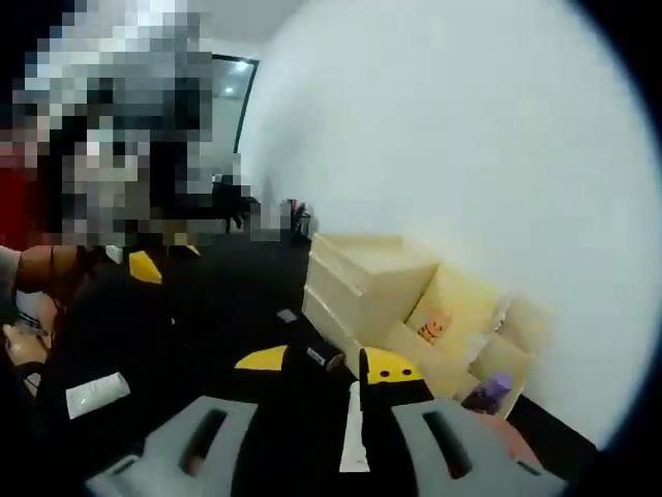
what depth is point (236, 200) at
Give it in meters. 1.319 m
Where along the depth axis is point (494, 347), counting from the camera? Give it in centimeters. 20.6 cm
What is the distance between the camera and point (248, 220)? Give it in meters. 1.416 m
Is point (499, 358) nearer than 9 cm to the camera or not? no
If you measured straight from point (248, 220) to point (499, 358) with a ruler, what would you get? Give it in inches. 58.4 in
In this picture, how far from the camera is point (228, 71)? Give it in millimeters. 1707 mm
